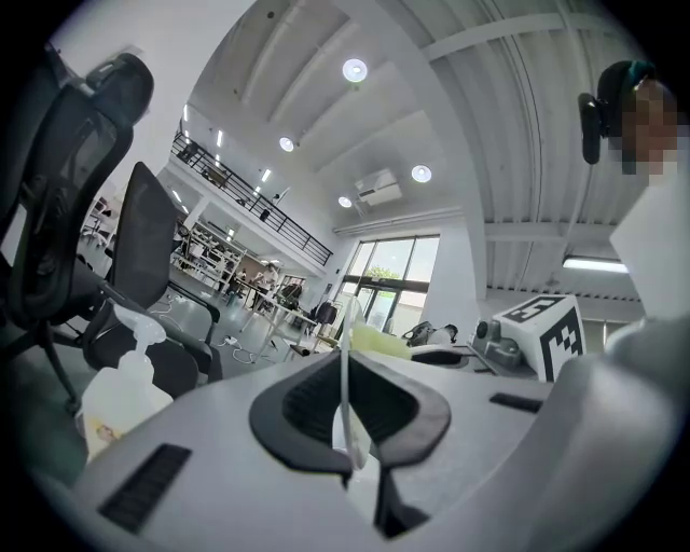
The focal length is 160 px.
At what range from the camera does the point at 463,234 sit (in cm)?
368.3

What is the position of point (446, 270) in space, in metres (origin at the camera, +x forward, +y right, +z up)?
(3.599, 2.565, 0.055)

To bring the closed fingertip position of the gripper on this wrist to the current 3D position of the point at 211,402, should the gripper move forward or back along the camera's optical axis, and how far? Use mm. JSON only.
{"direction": "back", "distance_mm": 61}

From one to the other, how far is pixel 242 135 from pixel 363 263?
6.243m

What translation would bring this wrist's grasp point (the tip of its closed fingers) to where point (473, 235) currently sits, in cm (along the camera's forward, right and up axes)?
(150.2, 156.1, 49.3)

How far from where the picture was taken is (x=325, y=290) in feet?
20.335

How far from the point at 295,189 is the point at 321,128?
2355 millimetres

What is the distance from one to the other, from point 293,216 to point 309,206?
0.813 meters

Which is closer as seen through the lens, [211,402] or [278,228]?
[211,402]

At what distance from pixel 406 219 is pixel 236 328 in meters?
5.192

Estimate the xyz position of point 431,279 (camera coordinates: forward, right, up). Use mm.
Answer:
(3755, 2227, -186)

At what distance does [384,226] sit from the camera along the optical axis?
552.2 cm

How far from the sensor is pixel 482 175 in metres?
1.151

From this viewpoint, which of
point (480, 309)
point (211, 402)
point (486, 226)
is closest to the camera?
point (211, 402)

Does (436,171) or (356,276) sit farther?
(356,276)

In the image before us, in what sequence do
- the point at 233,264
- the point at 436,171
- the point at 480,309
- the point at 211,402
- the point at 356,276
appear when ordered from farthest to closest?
1. the point at 356,276
2. the point at 233,264
3. the point at 436,171
4. the point at 480,309
5. the point at 211,402

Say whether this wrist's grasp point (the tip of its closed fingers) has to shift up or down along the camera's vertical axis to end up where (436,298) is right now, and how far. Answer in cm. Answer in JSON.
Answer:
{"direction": "down", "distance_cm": 54.9}

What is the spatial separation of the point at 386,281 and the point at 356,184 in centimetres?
332.2

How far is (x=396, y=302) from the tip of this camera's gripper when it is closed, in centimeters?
467.8

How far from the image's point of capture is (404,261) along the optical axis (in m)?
4.898

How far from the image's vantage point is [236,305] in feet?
12.670

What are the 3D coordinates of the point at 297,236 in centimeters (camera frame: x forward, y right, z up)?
(590.3, -169.3, 133.8)

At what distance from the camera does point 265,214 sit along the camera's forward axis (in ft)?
16.532

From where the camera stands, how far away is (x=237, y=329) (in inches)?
92.73

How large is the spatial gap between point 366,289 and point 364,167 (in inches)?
157.63

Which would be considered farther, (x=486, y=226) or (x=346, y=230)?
(x=346, y=230)

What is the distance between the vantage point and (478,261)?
1.953m
